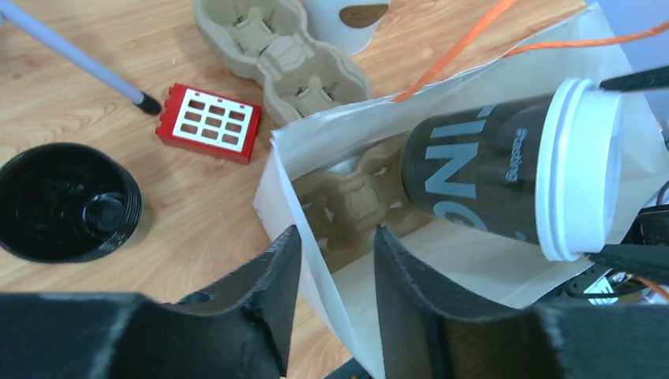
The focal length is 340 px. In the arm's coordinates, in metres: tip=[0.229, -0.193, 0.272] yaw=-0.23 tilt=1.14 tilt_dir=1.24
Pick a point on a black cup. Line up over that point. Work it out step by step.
Black cup: at (72, 212)
Where the gripper would land: (287, 258)
Error right in the picture ~ -0.202 m
Error up in the picture ~ 0.034 m
Picture right, in the arm's axes = (cos(yaw), sin(yaw)) = (cos(-0.23), sin(-0.23)) = (0.974, -0.228)
Picture up, in the arm's axes = (-sin(yaw), cos(yaw)) = (0.228, 0.974)
Move = error right * picture right + error up * picture up = -0.202 * (0.974, -0.228) + 0.034 * (0.228, 0.974) = (-0.189, 0.079) m
Target = tip + move = (0.229, -0.193) + (-0.189, 0.079) = (0.040, -0.114) m
Length of the move = sqrt((-0.189)**2 + 0.079**2) = 0.205 m
Lined up before the move (within 0.02 m)? 0.205 >= 0.02, so no
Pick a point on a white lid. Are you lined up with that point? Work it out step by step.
White lid: at (579, 165)
Where the gripper would land: (287, 258)
Error right in the picture ~ 0.088 m
Error up in the picture ~ 0.025 m
Picture right, in the arm's axes = (cos(yaw), sin(yaw)) = (cos(-0.23), sin(-0.23)) = (0.974, -0.228)
Picture up, in the arm's axes = (-sin(yaw), cos(yaw)) = (0.228, 0.974)
Move = error right * picture right + error up * picture up = 0.088 * (0.974, -0.228) + 0.025 * (0.228, 0.974) = (0.091, 0.004) m
Target = tip + move = (0.229, -0.193) + (0.091, 0.004) = (0.320, -0.189) m
Length of the move = sqrt(0.091**2 + 0.004**2) = 0.091 m
Lined up (within 0.02 m)? 0.091 >= 0.02, so no
